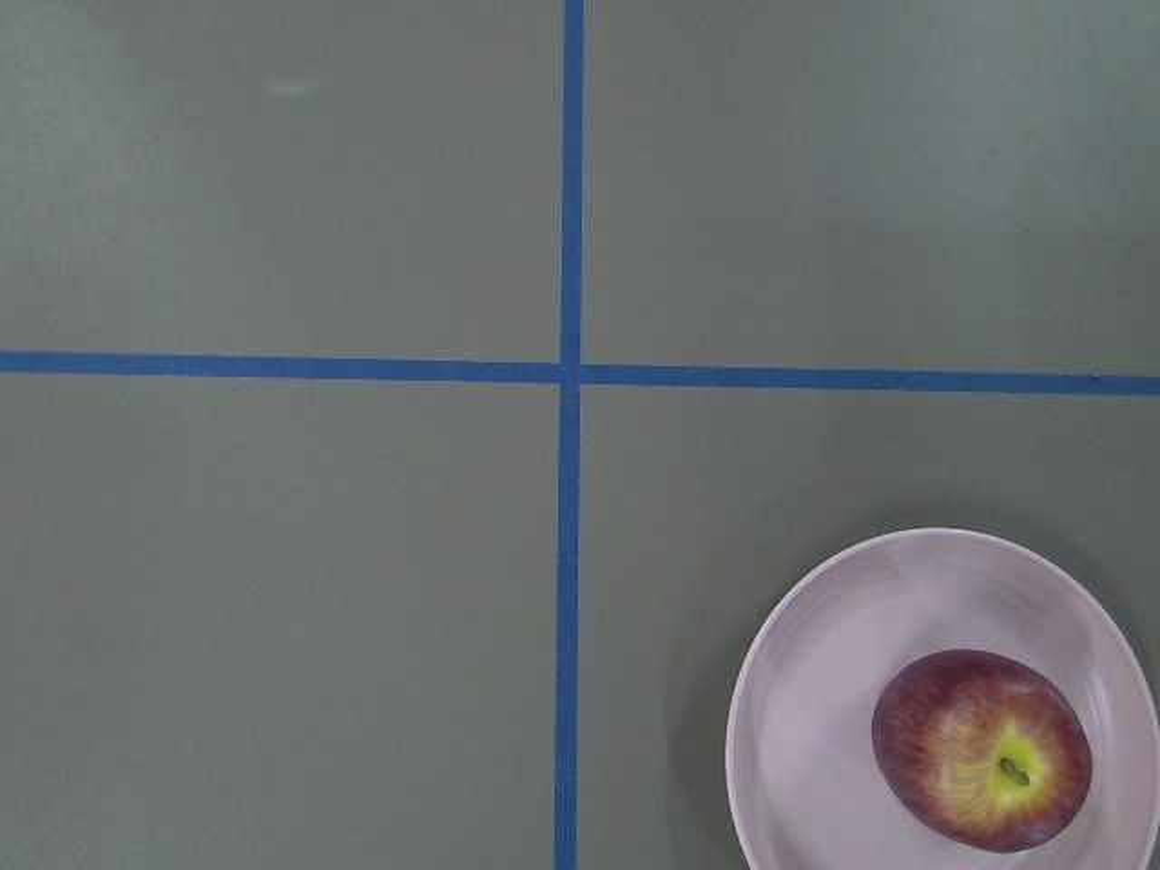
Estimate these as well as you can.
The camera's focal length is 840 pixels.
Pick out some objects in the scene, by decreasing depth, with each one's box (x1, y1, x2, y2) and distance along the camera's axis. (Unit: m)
pink bowl: [727, 529, 1160, 870]; 0.385 m
red apple: [872, 649, 1093, 852]; 0.327 m

